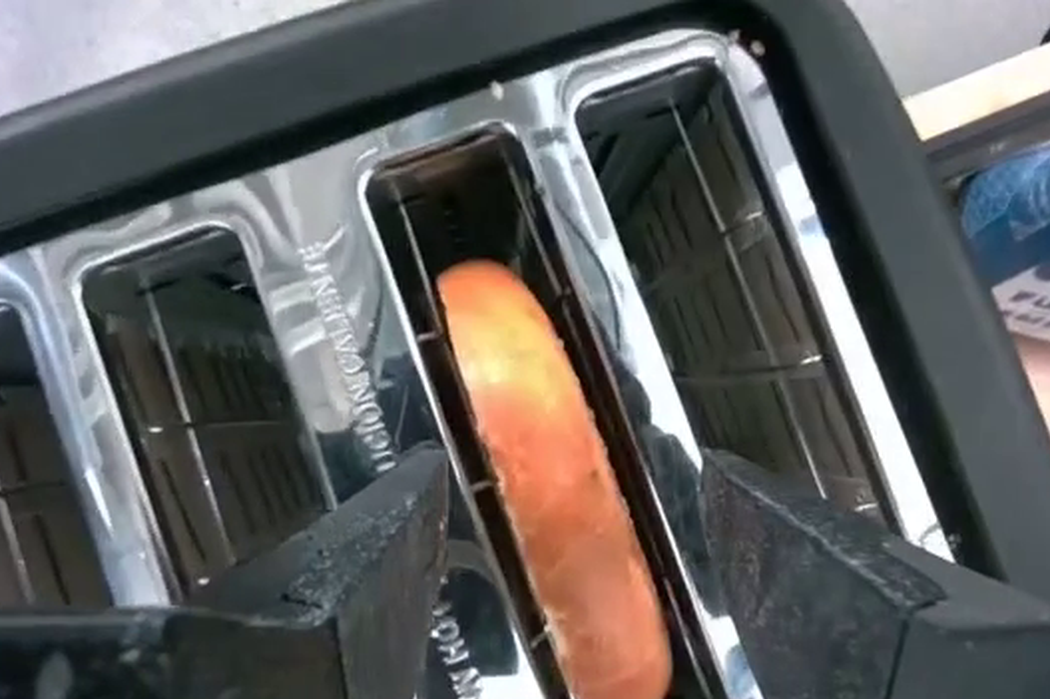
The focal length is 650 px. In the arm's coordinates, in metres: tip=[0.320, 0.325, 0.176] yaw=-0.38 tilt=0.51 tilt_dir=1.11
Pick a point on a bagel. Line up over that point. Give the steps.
Bagel: pixel (542, 496)
Where the gripper would land: (572, 476)
Gap right in the image ≈ -0.005 m
Gap up in the image ≈ -0.003 m
Image right, in the arm's axes = (cos(yaw), sin(yaw)) = (cos(-0.38), sin(-0.38)) = (0.929, -0.371)
Image up, in the arm's axes = (-sin(yaw), cos(yaw)) = (0.371, 0.929)
Move = gap right × image right + gap up × image up = -0.005 × (0.929, -0.371) + (-0.003) × (0.371, 0.929) = (-0.006, -0.001) m
Goal = tip + move = (0.320, 0.325) + (-0.006, -0.001) = (0.314, 0.324) m
Distance to move = √((-0.006)² + (-0.001)²) = 0.006 m
Lined up before moving (within 0.02 m)? 0.006 < 0.02, so yes
